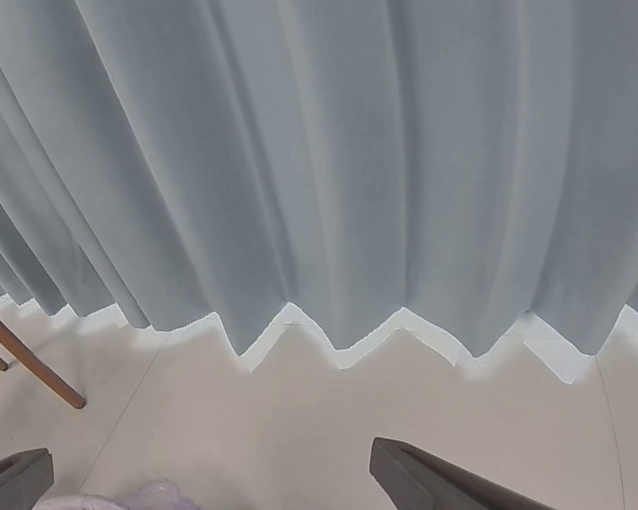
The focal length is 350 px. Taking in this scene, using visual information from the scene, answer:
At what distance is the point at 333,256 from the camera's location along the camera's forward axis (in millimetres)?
458

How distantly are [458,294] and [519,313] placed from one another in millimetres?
131

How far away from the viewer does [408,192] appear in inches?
19.18

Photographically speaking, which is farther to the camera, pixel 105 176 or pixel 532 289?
pixel 532 289

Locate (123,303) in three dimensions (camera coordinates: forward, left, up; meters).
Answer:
(0.601, 0.381, -0.093)

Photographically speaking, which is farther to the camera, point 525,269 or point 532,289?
point 532,289

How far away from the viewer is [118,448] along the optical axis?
18.36 inches

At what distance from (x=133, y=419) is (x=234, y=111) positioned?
54.1 centimetres

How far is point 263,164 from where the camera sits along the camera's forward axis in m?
0.477

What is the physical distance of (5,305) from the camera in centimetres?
82.8

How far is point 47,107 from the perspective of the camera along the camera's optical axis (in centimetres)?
36.1

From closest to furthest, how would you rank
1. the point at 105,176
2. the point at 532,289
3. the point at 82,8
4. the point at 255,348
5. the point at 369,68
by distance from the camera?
the point at 82,8
the point at 369,68
the point at 105,176
the point at 532,289
the point at 255,348

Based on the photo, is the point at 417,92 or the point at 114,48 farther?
the point at 417,92

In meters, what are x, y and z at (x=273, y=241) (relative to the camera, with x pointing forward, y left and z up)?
(0.575, 0.074, 0.023)

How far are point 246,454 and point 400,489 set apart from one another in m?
0.463

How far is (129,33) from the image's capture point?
0.305 m

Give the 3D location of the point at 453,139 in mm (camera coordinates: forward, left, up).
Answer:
(386, -154, 127)

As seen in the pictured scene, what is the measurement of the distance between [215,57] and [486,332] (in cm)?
52.0

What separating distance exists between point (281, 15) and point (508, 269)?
37.4cm

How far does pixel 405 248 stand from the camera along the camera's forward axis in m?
0.546

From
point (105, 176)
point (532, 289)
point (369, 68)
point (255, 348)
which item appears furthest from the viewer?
point (255, 348)

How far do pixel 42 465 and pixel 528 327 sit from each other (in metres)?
0.683

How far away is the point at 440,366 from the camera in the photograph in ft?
1.806
